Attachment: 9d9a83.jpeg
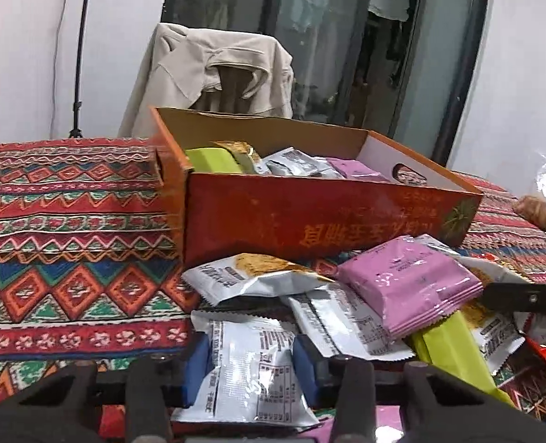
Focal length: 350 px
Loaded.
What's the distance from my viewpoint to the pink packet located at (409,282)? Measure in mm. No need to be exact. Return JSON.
{"value_mm": 195}
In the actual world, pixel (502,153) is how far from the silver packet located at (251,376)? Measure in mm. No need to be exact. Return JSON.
{"value_mm": 2907}
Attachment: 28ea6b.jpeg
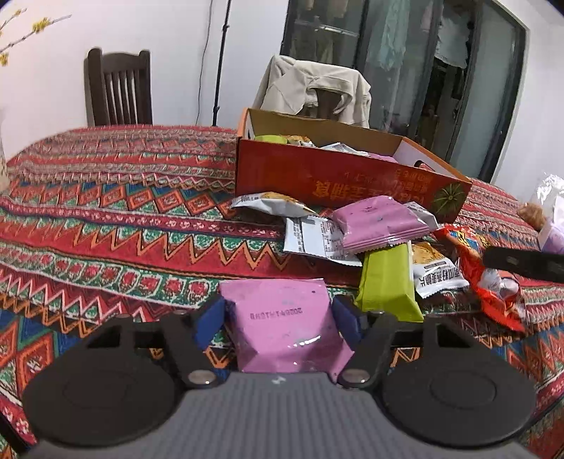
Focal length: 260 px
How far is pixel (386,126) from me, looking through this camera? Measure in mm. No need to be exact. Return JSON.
{"value_mm": 1952}
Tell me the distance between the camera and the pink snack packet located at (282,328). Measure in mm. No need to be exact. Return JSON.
{"value_mm": 130}
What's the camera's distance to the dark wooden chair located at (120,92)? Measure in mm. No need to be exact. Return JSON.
{"value_mm": 692}
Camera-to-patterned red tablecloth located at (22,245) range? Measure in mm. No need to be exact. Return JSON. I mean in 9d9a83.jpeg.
{"value_mm": 210}
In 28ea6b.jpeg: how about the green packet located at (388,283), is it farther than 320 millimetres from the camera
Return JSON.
{"value": false}
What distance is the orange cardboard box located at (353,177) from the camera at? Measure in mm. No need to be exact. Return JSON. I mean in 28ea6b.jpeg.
{"value_mm": 281}
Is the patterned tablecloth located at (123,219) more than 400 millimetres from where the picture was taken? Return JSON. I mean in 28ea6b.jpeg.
{"value": false}
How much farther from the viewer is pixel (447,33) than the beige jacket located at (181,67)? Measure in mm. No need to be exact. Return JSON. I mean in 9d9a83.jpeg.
{"value_mm": 1113}
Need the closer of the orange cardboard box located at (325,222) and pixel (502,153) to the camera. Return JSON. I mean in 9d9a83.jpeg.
{"value": "orange cardboard box located at (325,222)"}
